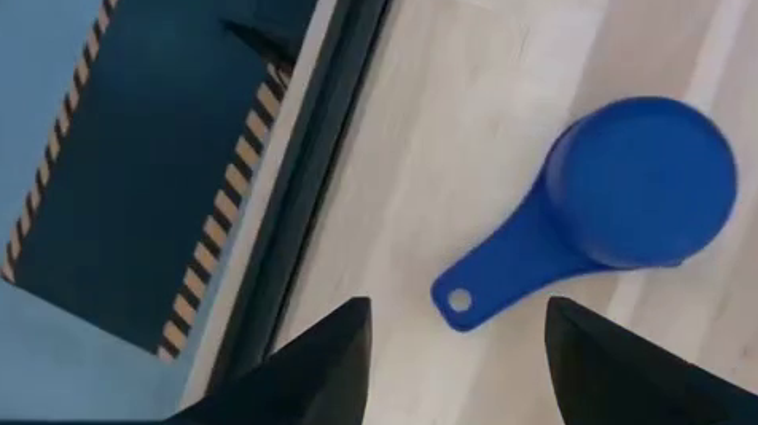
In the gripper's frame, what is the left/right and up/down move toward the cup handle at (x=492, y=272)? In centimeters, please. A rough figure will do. right: 3 cm / down: 5 cm
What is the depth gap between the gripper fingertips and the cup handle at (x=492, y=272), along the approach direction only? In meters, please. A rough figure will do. approximately 0.13 m
